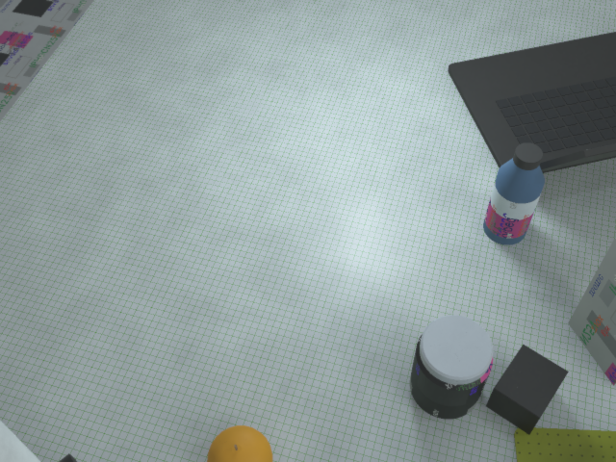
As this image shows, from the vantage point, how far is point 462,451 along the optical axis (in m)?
0.741

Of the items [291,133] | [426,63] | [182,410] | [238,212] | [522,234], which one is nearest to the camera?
[182,410]

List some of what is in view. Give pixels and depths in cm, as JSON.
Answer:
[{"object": "box", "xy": [526, 389], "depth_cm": 72.5}]

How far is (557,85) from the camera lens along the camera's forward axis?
1039 mm

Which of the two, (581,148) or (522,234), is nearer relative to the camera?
(522,234)

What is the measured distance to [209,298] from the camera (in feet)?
2.821

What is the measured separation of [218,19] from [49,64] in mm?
279

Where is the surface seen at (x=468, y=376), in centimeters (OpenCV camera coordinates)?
(15.4, 14.0, 68.1)

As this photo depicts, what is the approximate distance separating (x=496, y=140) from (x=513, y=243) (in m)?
0.168

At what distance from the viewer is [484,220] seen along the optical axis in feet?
2.953

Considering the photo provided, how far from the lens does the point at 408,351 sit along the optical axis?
0.810 m

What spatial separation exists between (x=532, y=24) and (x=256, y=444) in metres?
0.812

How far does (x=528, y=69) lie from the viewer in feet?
3.477

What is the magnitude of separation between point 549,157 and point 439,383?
0.411 metres

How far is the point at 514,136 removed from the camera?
98.2 cm

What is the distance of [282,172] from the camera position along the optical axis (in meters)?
0.974

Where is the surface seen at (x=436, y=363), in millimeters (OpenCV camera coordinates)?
(125, 129, 690)
